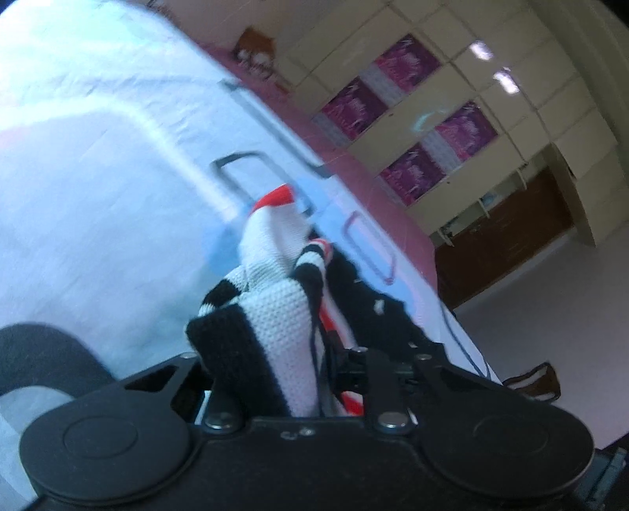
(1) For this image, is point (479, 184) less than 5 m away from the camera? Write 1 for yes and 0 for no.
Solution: 1
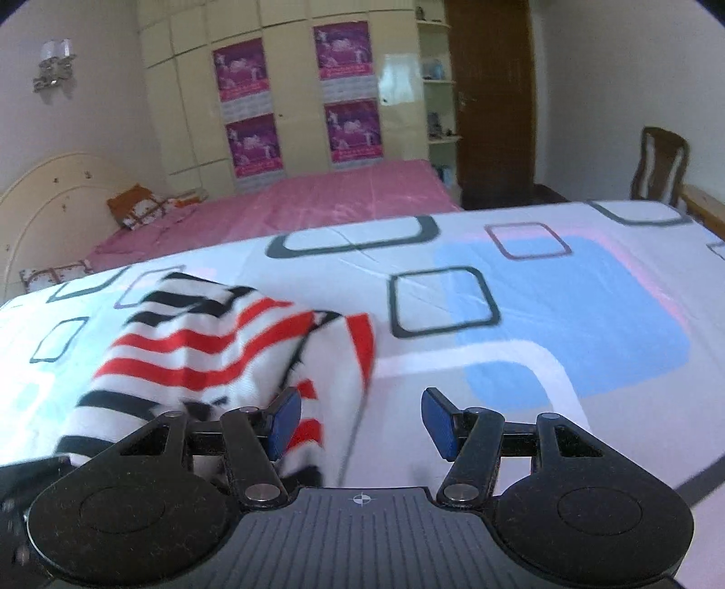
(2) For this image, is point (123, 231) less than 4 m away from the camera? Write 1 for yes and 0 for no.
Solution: 1
